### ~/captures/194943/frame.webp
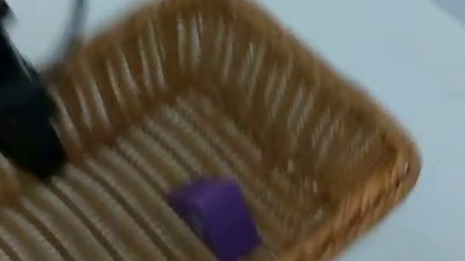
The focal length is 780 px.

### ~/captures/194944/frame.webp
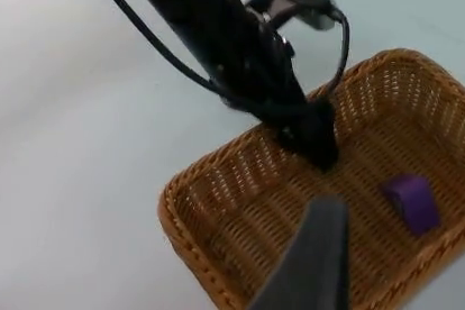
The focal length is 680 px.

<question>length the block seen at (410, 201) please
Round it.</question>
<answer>I make the block seen at (410, 201) about 2 inches.</answer>
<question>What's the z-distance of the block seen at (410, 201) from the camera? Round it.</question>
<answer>Close to 24 inches.</answer>
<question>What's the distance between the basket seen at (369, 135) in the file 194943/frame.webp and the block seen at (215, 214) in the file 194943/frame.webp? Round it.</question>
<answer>5 inches or so.</answer>
